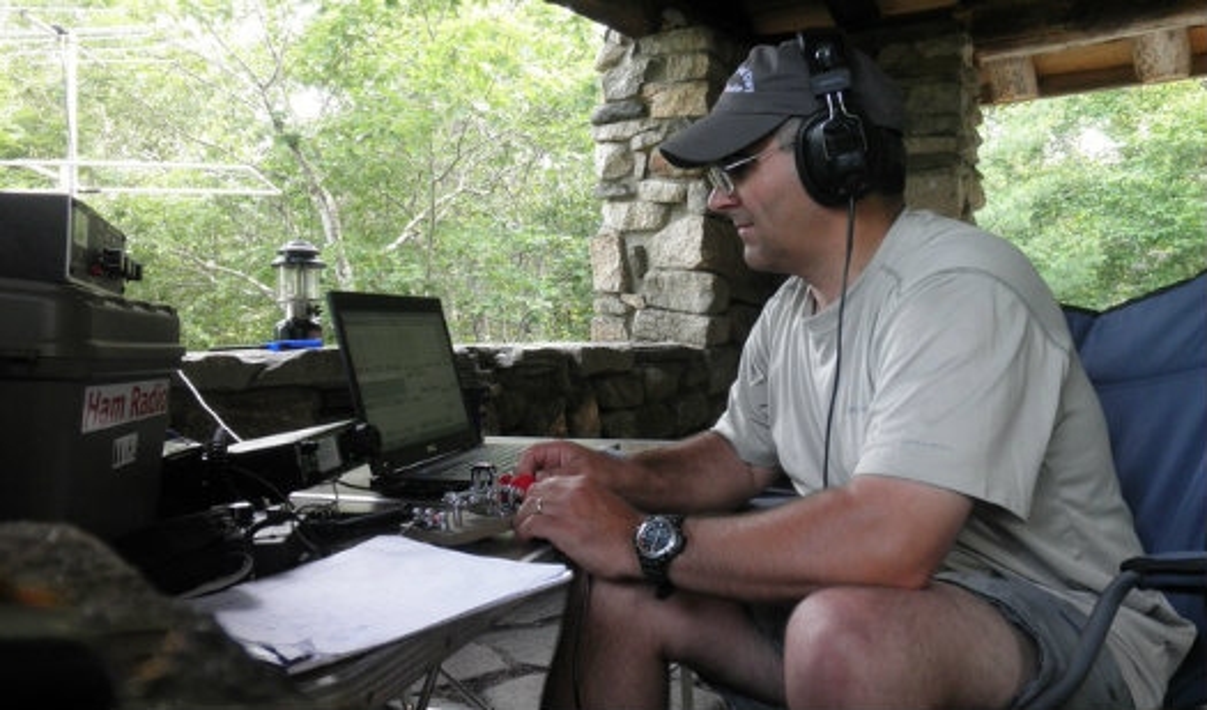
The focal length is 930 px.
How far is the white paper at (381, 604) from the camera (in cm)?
81.7
